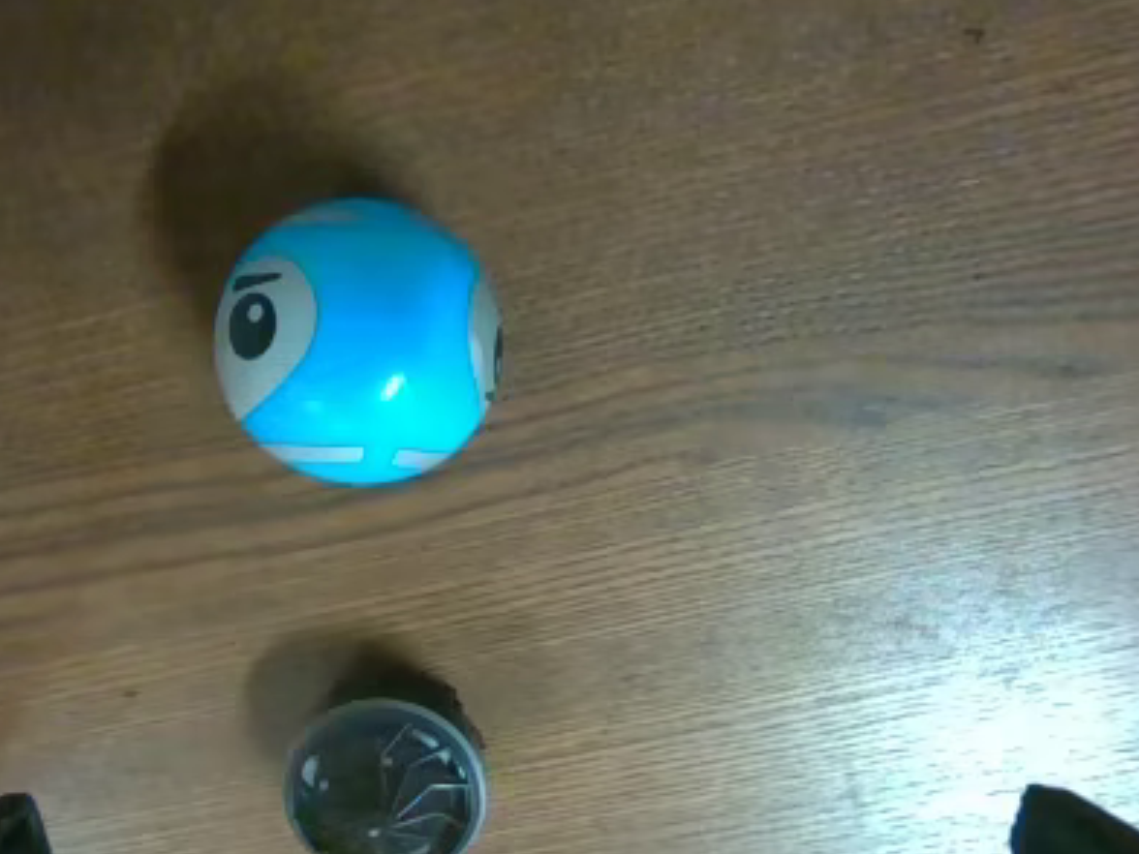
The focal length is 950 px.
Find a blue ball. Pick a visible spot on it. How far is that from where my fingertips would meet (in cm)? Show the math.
Where the fingertips would meet: at (503, 848), depth ≈ 9.5 cm
Blue ball: at (355, 312), depth ≈ 17.7 cm
Ahead = object depth - fingertip depth = 17.7 - 9.5 = 8.2 cm
Right of the fingertips ≈ -2.8 cm
Down from the fingertips ≈ -7.0 cm
Straight-line distance = √(ahead² + right² + down²) = √(8.2² + (-2.8)² + (-7.0)²) = 11.1 cm
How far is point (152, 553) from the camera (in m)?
0.249
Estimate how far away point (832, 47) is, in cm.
21.8
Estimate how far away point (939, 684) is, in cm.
25.6
